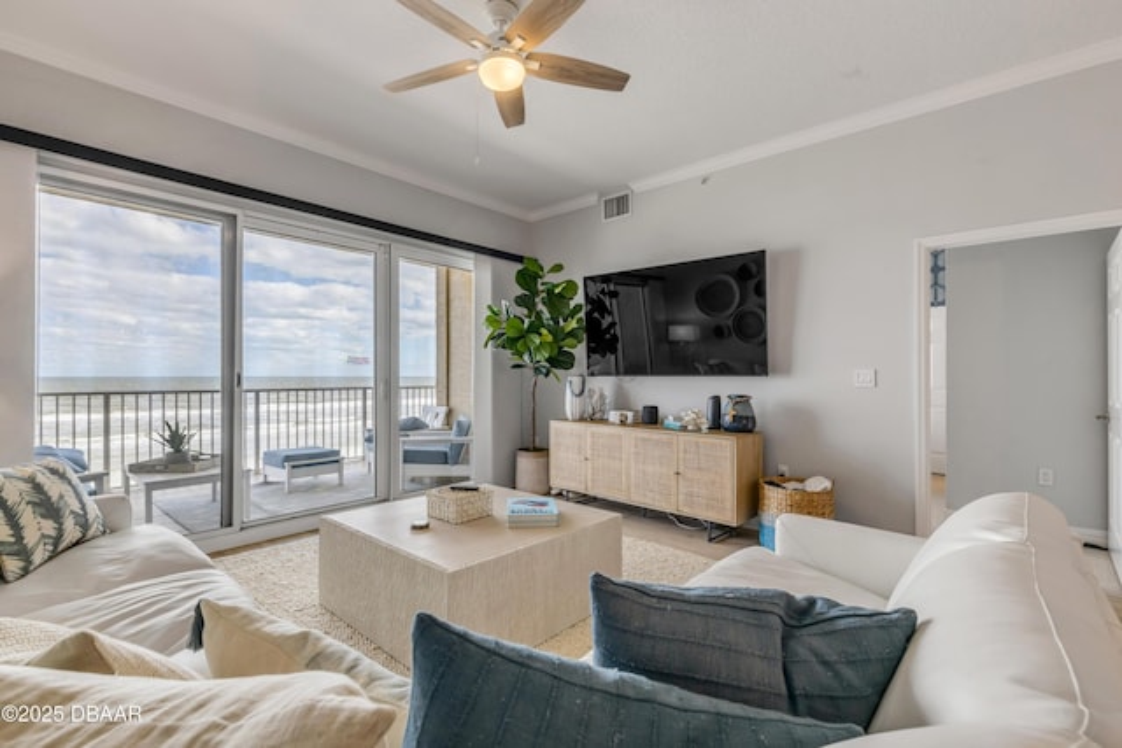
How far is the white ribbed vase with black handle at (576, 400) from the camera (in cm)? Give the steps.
Edges: (576, 375), (573, 420)
Physical span ≈ 39.2 cm
Span in pixels = sqrt((576 - 573)^2 + (420 - 375)^2) = 45 px
Focal length ≈ 500 px
Depth = focal length * physical span / span in pixels = 500 * 39.2 / 45 = 435.6 cm
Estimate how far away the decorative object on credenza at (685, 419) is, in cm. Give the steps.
Edges: (662, 421), (707, 422)
Physical span ≈ 32.9 cm
Span in pixels = sqrt((707 - 662)^2 + (422 - 421)^2) = 45 px
Depth = focal length * physical span / span in pixels = 500 * 32.9 / 45 = 365.6 cm
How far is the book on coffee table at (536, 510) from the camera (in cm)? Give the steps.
Edges: (505, 513), (559, 512)
Physical span ≈ 23.8 cm
Span in pixels = sqrt((559 - 505)^2 + (513 - 512)^2) = 54 px
Depth = focal length * physical span / span in pixels = 500 * 23.8 / 54 = 220.4 cm
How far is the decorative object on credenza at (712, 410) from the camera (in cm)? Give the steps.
Edges: (714, 394), (713, 430)
Physical span ≈ 25.4 cm
Span in pixels = sqrt((714 - 713)^2 + (430 - 394)^2) = 36 px
Depth = focal length * physical span / span in pixels = 500 * 25.4 / 36 = 352.8 cm
